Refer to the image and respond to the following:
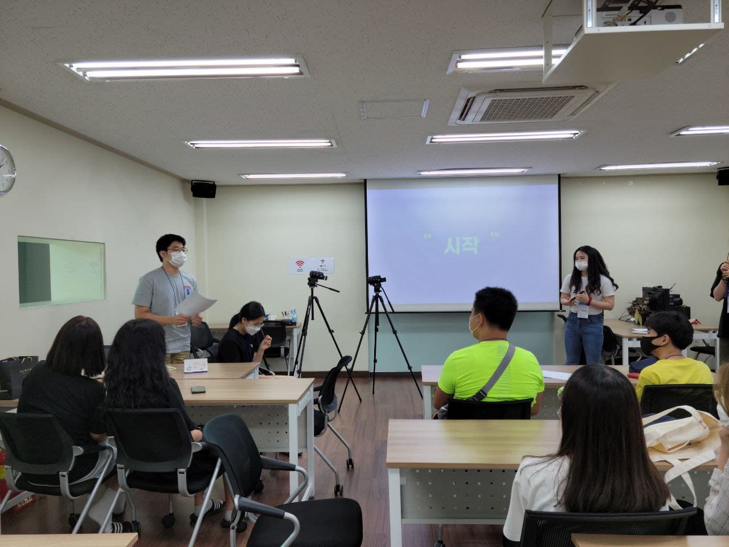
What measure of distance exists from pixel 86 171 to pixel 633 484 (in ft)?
15.1

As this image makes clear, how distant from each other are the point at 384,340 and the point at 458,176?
7.85 ft

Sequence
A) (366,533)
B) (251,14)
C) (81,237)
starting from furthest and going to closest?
(81,237), (366,533), (251,14)

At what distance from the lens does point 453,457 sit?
1936mm

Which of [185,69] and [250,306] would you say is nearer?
[185,69]

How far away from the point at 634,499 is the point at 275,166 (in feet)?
16.3

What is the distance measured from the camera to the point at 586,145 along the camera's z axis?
16.0 ft

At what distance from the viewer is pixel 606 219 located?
6844 mm

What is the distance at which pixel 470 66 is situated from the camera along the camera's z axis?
112 inches

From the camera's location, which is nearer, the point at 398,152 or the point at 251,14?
the point at 251,14

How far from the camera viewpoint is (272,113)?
3.68 metres

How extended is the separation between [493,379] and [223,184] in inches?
216

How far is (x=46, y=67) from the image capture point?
280 cm

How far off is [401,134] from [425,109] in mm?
736

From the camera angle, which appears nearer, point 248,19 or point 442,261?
point 248,19

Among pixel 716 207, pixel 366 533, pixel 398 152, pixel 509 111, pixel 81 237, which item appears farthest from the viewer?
pixel 716 207

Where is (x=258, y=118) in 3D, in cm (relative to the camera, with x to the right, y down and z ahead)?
(-79, -115, 380)

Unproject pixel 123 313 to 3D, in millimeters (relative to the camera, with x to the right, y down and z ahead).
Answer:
(-2356, 392, 4984)

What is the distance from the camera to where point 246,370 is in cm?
377

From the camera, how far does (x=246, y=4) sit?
2186 mm

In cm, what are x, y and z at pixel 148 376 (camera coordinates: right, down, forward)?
(-103, 49, 242)

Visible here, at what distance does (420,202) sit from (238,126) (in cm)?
326

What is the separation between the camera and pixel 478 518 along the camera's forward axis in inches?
84.0
